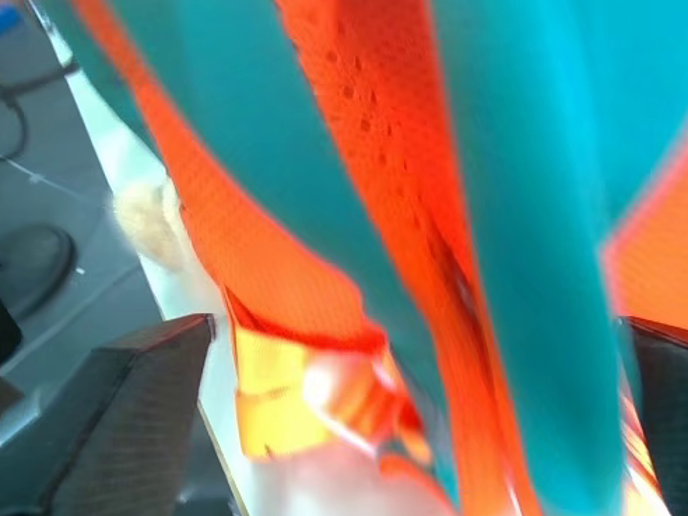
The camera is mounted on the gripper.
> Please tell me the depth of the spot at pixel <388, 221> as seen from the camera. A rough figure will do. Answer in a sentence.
The estimated depth of the spot at pixel <388, 221> from the camera is 0.09 m.
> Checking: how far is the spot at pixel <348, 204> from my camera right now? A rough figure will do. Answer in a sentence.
The spot at pixel <348, 204> lies at roughly 0.09 m from the camera.
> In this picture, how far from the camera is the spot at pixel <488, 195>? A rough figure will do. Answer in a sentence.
The spot at pixel <488, 195> has a depth from the camera of 0.07 m.
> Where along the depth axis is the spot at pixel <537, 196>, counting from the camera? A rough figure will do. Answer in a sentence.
The scene depth at the spot at pixel <537, 196> is 0.07 m.
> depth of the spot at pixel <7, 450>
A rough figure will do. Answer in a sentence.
Looking through the camera, the spot at pixel <7, 450> is about 0.06 m away.
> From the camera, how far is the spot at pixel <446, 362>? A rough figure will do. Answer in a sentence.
Judging by eye, the spot at pixel <446, 362> is 0.10 m from the camera.
